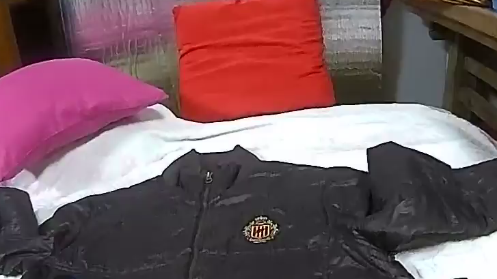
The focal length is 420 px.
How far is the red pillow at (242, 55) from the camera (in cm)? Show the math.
Real size ≈ 39.5 cm
Edges: (178, 65), (322, 43)
Size in pixels = sqrt((322 - 178)^2 + (65 - 43)^2) = 146 px
Distance from the camera = focal length * real size / size in pixels = 420 * 39.5 / 146 = 113.6 cm
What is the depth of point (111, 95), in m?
0.820
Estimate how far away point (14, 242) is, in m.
0.548
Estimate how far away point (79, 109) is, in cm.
77.6
